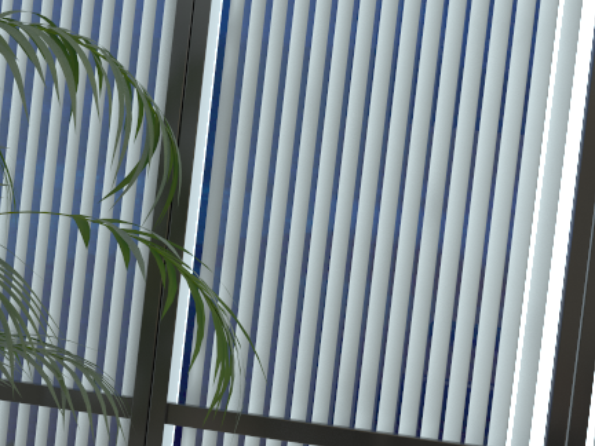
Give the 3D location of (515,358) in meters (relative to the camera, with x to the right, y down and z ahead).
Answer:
(0.79, 0.49, 4.38)

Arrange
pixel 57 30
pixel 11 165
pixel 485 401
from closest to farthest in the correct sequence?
pixel 57 30, pixel 485 401, pixel 11 165

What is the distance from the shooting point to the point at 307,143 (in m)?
4.54

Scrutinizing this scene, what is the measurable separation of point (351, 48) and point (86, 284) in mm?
1364

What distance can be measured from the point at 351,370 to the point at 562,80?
1.30 metres

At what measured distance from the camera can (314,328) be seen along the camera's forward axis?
450cm

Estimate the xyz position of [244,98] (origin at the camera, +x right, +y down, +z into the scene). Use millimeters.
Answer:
(-200, -468, 4593)

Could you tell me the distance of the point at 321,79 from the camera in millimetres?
4515

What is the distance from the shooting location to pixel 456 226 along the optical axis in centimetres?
444

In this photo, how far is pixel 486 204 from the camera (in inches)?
174

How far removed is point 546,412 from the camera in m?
4.43

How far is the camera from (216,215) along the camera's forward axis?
4.57 meters

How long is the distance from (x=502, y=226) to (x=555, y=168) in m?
0.28

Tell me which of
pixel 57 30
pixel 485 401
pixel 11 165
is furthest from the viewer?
pixel 11 165

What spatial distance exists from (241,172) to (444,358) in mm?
1020

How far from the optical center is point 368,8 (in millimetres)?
4514

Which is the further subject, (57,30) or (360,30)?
(360,30)

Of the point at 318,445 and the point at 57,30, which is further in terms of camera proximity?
the point at 318,445

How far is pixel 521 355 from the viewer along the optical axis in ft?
14.5

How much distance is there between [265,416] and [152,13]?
158cm

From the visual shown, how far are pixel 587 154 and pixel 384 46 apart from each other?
836 millimetres

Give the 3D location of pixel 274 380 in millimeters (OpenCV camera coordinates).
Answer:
(-86, 594, 4555)

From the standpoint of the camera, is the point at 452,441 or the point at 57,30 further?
the point at 452,441
